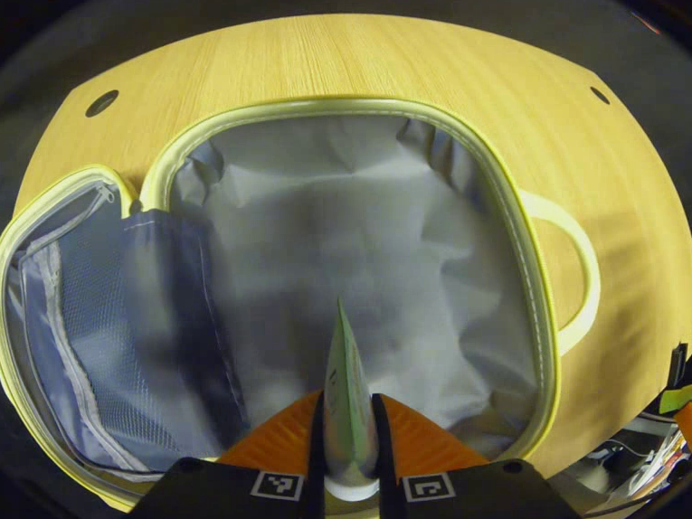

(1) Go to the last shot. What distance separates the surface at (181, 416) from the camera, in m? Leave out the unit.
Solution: 0.126
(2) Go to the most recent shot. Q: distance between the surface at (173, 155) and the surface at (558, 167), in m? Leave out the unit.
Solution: 0.391
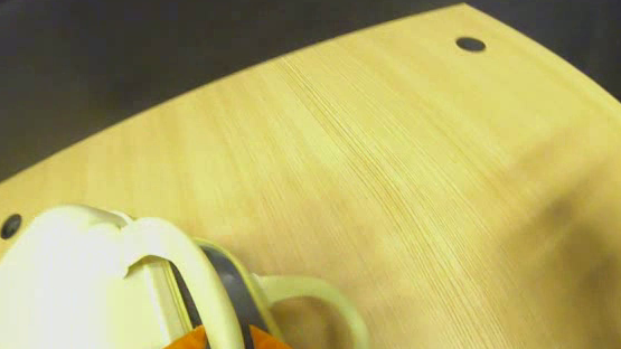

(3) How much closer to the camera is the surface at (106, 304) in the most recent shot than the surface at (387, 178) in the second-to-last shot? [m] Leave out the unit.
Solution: 0.083
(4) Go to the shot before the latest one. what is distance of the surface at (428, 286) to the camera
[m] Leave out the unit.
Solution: 0.209
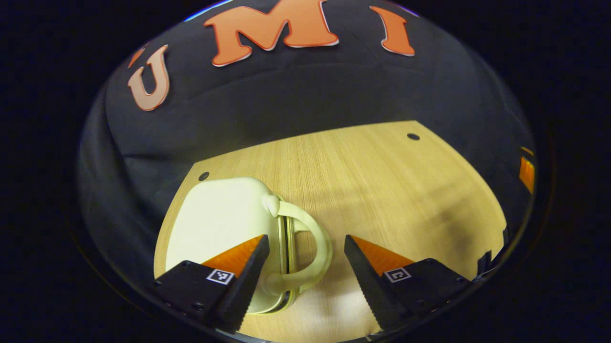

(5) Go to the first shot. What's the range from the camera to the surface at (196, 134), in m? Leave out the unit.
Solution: 0.172
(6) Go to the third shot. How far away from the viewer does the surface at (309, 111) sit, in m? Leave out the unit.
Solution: 0.478
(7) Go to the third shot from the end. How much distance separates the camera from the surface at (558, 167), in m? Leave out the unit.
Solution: 0.263
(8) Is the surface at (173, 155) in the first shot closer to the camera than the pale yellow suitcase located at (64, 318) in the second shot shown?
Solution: No
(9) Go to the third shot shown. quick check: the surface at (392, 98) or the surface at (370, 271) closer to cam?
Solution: surface at (370, 271)
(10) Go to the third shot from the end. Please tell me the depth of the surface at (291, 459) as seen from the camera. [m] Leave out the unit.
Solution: 0.075
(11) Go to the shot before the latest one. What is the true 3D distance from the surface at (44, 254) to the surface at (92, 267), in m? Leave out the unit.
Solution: 0.048
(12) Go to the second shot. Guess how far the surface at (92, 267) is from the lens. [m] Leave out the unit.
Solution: 0.150
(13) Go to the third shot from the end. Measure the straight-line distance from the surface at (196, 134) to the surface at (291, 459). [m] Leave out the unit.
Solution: 0.224
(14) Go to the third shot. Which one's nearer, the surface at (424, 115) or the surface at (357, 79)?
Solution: surface at (357, 79)
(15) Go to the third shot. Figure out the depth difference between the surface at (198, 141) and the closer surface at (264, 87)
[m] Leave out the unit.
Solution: 0.110
